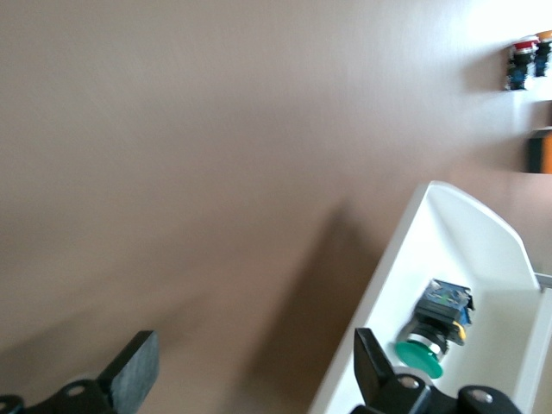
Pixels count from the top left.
Which sits further from the lens, the drawer seen at 466,250 or the spot at 365,388? The drawer seen at 466,250
Depth to the button seen at 435,326, please. Answer in cm. 30.2cm
From this vantage point, how far off is the spot at 445,210? Answer in cm. 31.9cm
Estimate the real-world distance between the spot at 251,59 and the drawer seen at 466,250. Answer in cm. 28.9cm
